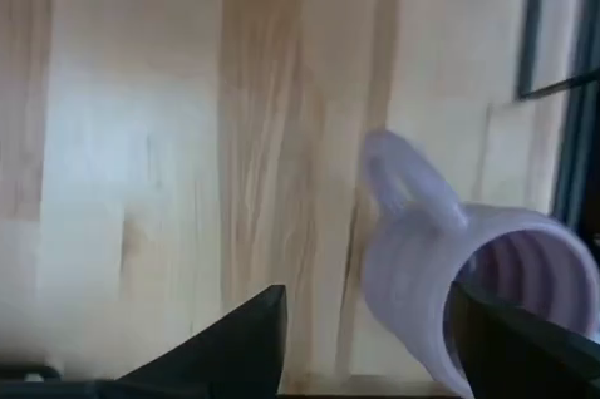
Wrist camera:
Viewed upside down, would the handle located at x=396, y=164 look higher in the photo than the ribbed lavender mug located at x=443, y=240? Answer: no
With y measured upward from the image's bottom edge, which of the ribbed lavender mug located at x=443, y=240 or the handle located at x=396, y=164 comes first when sorting by y descending? Answer: the handle
